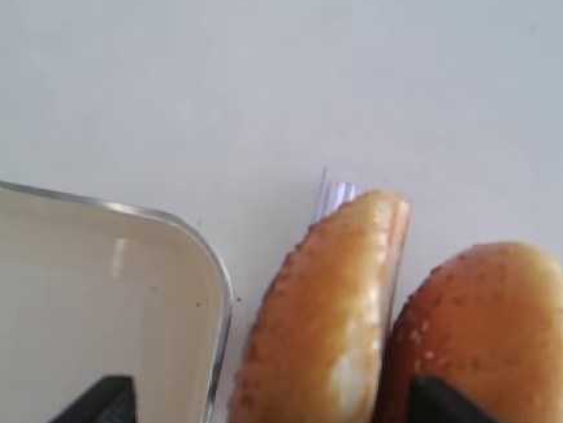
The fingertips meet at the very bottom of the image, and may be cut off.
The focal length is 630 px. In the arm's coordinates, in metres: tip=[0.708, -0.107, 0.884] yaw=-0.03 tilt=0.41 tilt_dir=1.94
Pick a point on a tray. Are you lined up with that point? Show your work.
Tray: at (1, 294)
Spot straight below the gripper: (270, 417)
Gap right in the picture: about -0.108 m
Gap up in the picture: about 0.022 m
Picture right, in the arm's axes = (cos(yaw), sin(yaw)) = (cos(-0.03), sin(-0.03)) = (1.000, -0.030)
Picture up, in the arm's axes = (-sin(yaw), cos(yaw)) = (0.030, 1.000)
Move = gap right * picture right + gap up * picture up = -0.108 * (1.000, -0.030) + 0.022 * (0.030, 1.000) = (-0.107, 0.025) m
New position = tip + move = (0.708, -0.107) + (-0.107, 0.025) = (0.601, -0.082) m
Distance to move = sqrt((-0.107)^2 + 0.025^2) = 0.110 m
Lined up (within 0.02 m)? 0.110 >= 0.02, so no
